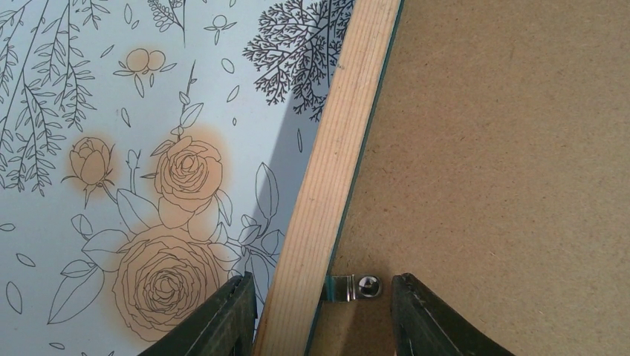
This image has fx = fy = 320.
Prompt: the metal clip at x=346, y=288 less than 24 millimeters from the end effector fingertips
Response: yep

